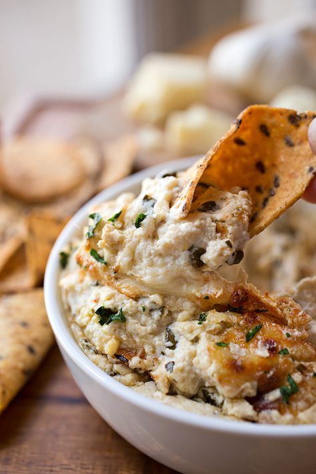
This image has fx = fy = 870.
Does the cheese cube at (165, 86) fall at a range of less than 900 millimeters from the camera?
Yes
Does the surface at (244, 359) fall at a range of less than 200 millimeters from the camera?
No
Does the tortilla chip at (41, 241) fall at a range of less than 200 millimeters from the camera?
No
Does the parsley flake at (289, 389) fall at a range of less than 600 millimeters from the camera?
Yes
